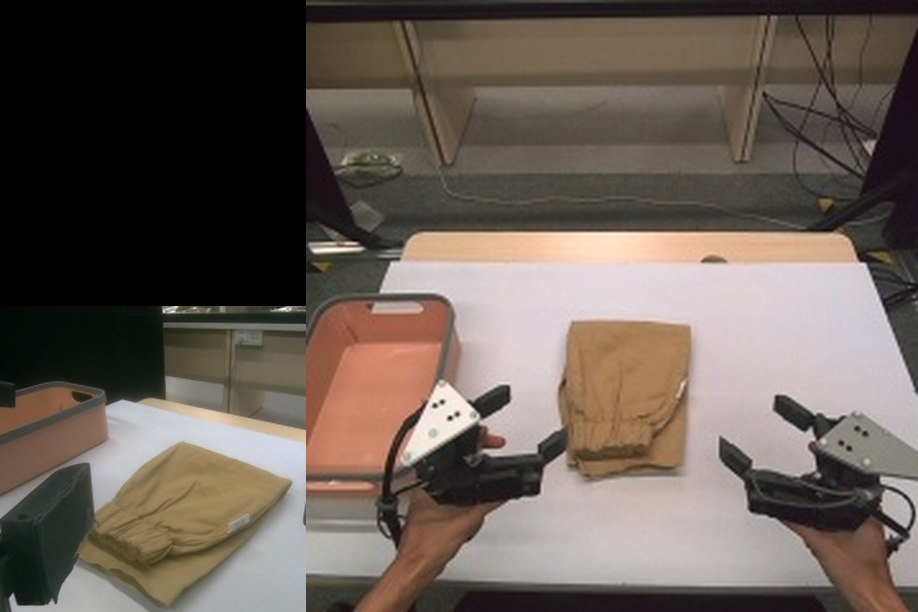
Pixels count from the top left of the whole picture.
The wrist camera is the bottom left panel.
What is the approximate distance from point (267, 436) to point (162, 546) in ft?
1.080

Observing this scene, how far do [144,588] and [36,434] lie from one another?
286 millimetres

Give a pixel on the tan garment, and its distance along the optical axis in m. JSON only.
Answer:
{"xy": [190, 504], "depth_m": 0.329}

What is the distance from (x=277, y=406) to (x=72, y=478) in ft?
8.446

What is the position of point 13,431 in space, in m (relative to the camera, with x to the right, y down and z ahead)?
(-0.190, -0.038, 0.392)

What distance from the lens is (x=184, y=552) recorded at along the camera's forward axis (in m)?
0.267

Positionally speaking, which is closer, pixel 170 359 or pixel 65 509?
pixel 65 509

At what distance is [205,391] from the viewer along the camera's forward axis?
2.740m

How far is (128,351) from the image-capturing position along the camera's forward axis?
1.370 m

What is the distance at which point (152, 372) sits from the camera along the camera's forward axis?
5.030 ft

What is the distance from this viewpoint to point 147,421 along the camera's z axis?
1.972 feet

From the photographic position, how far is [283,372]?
1610mm

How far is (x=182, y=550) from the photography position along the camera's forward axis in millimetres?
267

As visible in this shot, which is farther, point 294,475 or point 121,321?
point 121,321

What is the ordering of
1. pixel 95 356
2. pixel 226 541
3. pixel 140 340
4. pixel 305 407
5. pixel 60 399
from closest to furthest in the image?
pixel 226 541 < pixel 60 399 < pixel 95 356 < pixel 140 340 < pixel 305 407

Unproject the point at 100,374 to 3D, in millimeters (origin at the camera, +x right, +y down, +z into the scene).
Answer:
(-241, -392, 1301)

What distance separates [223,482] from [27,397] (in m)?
0.443

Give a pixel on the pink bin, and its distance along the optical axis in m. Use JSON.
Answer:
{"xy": [18, 436], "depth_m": 0.401}

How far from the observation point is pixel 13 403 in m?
0.276
